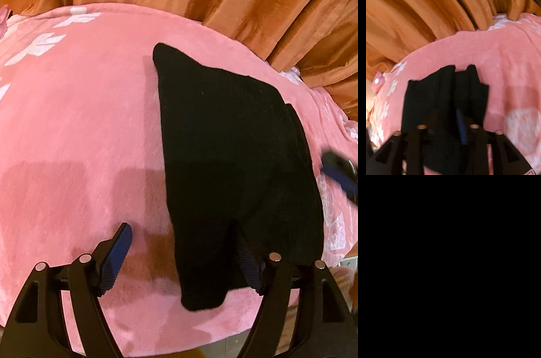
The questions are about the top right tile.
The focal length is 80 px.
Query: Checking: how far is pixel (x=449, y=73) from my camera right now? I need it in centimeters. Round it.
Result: about 21 centimetres
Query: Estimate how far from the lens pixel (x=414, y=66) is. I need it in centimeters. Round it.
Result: about 37 centimetres
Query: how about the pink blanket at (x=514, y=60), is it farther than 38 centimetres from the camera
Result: no
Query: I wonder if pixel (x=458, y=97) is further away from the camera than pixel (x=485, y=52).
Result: no
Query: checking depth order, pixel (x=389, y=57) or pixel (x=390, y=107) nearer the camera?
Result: pixel (x=390, y=107)
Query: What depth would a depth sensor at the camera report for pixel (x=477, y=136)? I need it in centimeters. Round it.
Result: about 6 centimetres
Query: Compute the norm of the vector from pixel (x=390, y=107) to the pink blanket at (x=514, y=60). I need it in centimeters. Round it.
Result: about 53 centimetres
